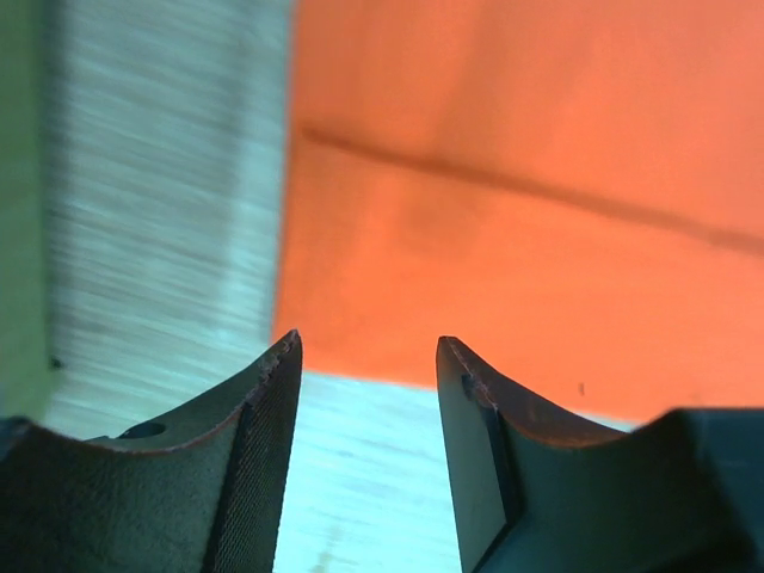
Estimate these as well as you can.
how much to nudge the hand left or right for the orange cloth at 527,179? 7.0 cm right
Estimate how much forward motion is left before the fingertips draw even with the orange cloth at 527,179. 9.2 cm
